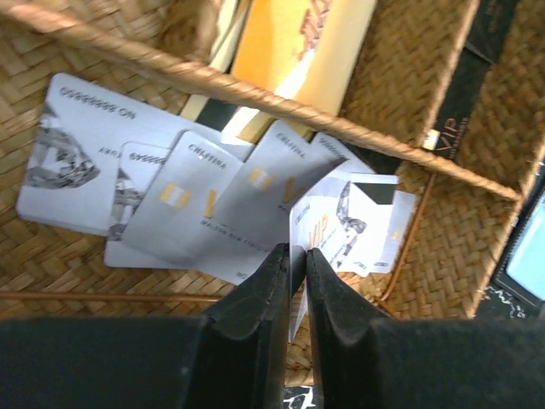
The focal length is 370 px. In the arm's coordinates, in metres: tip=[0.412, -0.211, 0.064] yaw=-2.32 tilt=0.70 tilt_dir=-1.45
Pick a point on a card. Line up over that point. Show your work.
Card: pixel (93, 119)
Going straight down, the gripper lands at: (262, 220)
Offset right in the picture ≈ -0.063 m
Offset up in the picture ≈ 0.052 m
Picture right, in the arm's axes = (cos(yaw), sin(yaw)) = (cos(-2.32), sin(-2.32)) = (-0.681, -0.732)
Picture up, in the arm's axes = (-sin(yaw), cos(yaw)) = (0.732, -0.681)
Move = offset right × picture right + offset up × picture up = -0.063 × (-0.681, -0.732) + 0.052 × (0.732, -0.681) = (0.081, 0.011) m
New position = tip + move = (0.412, -0.211) + (0.081, 0.011) = (0.493, -0.200) m
Distance to move = √(0.081² + 0.011²) = 0.082 m
Already lined up (within 0.02 m)? 0.082 ≥ 0.02, so no
